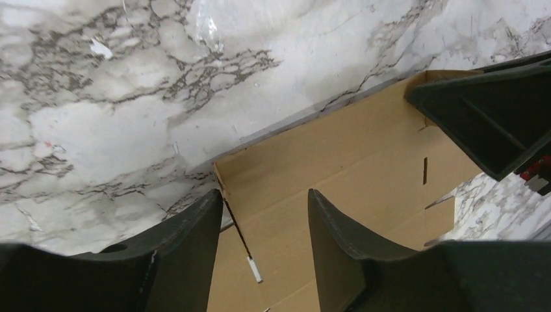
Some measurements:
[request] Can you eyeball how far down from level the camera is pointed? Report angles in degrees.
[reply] 57 degrees
